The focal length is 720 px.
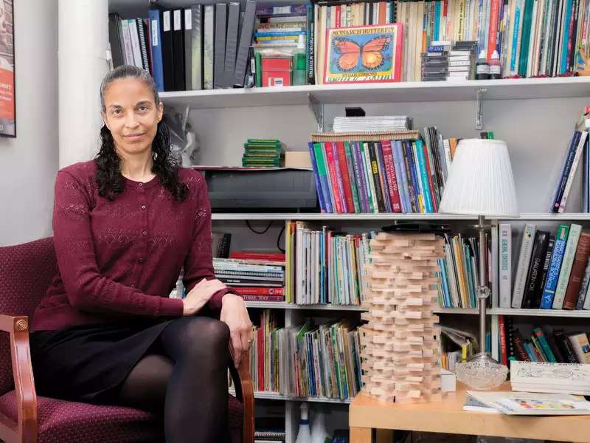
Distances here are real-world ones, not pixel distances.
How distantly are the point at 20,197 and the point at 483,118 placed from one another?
1.73 m

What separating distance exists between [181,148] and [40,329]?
118 cm

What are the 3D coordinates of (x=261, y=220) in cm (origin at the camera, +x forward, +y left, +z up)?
(289, 14, 0)

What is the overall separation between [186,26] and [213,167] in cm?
56

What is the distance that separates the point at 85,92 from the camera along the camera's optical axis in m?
2.54

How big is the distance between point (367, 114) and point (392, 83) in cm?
32

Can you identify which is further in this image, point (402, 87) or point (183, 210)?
point (402, 87)

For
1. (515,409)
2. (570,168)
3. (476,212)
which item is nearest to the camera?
(515,409)

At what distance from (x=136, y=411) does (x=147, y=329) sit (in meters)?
0.19

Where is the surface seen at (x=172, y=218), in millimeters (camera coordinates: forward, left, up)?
(1888, 322, 9)

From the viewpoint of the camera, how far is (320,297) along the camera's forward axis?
2557 mm

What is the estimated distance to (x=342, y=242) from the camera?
2547 millimetres

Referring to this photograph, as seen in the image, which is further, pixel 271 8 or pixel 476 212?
pixel 271 8

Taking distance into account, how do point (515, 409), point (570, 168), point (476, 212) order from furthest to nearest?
point (570, 168)
point (476, 212)
point (515, 409)

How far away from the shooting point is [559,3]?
97.1 inches

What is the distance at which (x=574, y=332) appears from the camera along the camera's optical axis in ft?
8.38

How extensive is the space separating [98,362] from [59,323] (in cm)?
21

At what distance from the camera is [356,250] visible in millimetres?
2539

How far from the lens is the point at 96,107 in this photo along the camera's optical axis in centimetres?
256

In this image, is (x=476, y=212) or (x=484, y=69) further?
(x=484, y=69)

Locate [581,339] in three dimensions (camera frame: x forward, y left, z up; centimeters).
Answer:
(246, -98, -40)

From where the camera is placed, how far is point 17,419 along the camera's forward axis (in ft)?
5.30

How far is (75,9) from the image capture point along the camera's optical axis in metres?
2.53
